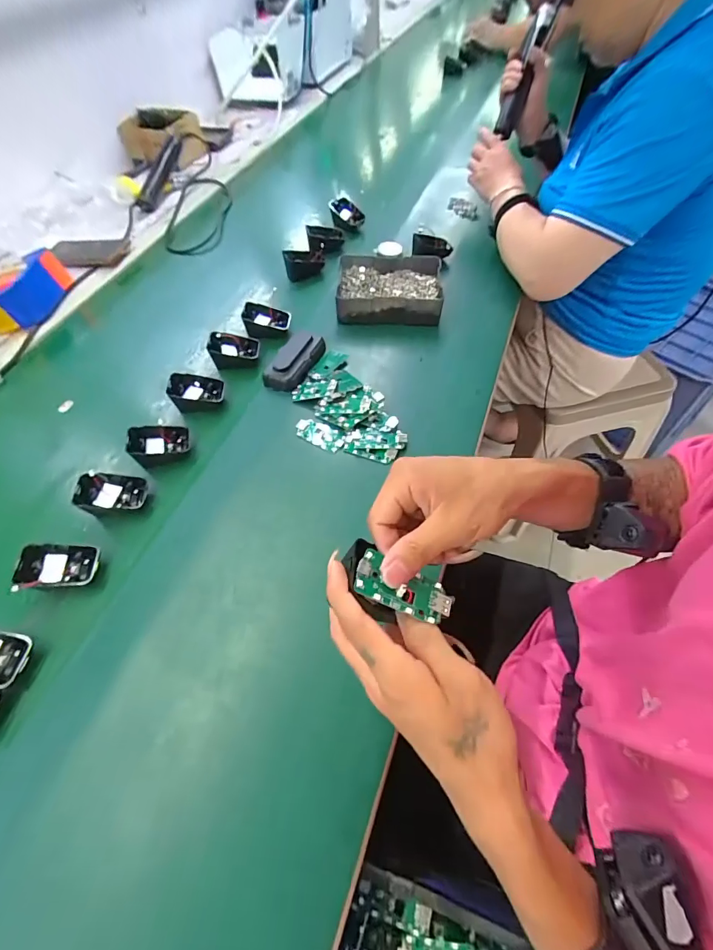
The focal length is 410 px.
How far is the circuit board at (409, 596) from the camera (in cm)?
26.6
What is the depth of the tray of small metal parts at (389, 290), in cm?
65.2
